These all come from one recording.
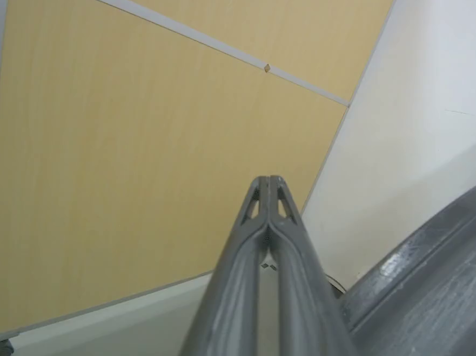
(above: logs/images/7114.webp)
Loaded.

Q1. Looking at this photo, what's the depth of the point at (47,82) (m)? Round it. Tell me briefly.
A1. 0.41 metres from the camera.

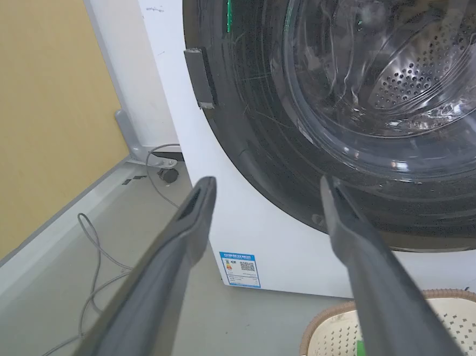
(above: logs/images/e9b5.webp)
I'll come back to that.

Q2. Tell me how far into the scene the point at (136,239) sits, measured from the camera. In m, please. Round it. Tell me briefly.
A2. About 0.80 metres from the camera.

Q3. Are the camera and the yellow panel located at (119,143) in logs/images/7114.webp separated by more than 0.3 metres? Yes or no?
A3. Yes

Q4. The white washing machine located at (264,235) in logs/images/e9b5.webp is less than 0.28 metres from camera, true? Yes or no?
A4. No

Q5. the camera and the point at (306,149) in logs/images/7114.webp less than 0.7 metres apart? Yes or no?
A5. No

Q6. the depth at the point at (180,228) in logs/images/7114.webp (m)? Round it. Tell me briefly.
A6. 0.75 metres.

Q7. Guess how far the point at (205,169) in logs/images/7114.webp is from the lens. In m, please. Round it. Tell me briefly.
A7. Its depth is about 0.70 metres.

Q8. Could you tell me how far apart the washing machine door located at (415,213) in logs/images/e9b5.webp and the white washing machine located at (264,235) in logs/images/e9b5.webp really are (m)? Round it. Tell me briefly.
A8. I'd say 0.23 metres.

